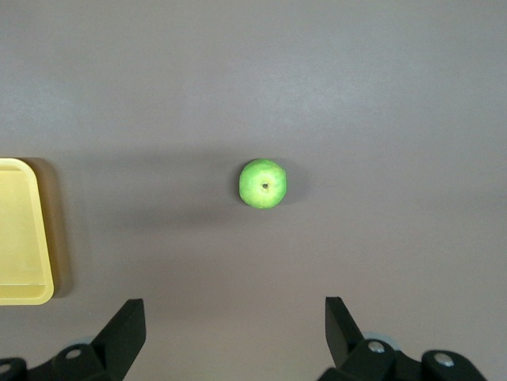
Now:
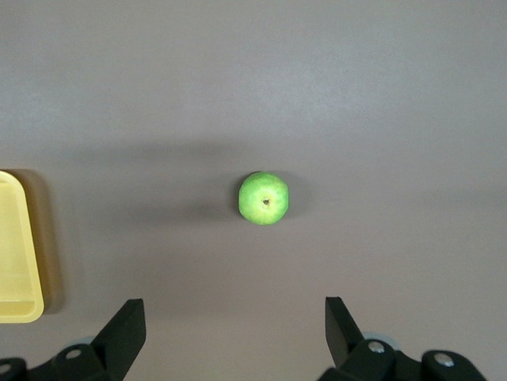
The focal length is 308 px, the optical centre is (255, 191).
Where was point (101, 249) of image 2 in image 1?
[108, 235]
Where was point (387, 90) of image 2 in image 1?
[380, 80]
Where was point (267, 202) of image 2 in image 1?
[266, 186]
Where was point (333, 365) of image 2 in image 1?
on the gripper
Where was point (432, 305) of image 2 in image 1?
[427, 289]
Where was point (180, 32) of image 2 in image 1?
[183, 26]
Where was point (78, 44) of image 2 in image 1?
[88, 39]
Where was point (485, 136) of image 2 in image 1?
[475, 124]
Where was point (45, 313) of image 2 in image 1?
[55, 297]
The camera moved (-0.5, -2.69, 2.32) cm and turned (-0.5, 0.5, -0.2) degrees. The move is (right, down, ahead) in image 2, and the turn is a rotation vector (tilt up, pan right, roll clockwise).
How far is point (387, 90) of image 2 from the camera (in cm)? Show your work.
Same point in image 1: (380, 80)
Lens distortion: small
Without the rotation = (380, 80) rotated by (0.5, -0.5, 0.2) degrees = (378, 78)
Disparity in y = 78 - 90 = -12 px
Pixels from centre = 78 - 191 = -113 px
Depth = (focal length * move down - pixels from centre * move ahead) / disparity = (308 * (-2.69) - (-113) * 2.32) / (-12) = (-828.52 - (-262.16)) / (-12) = -566.36 / (-12) = 47.2 cm
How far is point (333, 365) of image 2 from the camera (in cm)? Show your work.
Same point in image 1: it moves with the camera, so can't triangulate
Depth ≈ 57.1 cm
